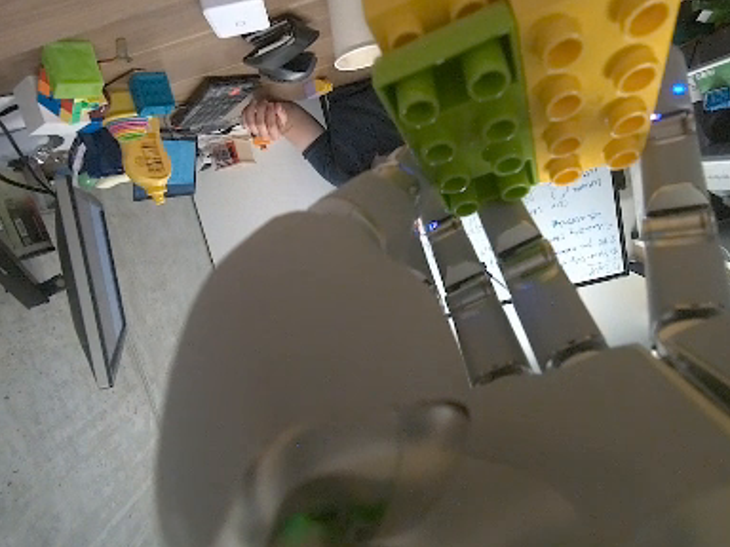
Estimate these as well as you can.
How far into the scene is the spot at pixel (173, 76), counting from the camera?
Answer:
0.81 metres
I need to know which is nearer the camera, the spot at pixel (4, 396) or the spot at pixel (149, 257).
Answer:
the spot at pixel (4, 396)
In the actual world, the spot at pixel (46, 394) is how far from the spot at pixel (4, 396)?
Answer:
0.12 metres
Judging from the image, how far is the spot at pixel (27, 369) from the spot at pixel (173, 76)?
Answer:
0.94 metres
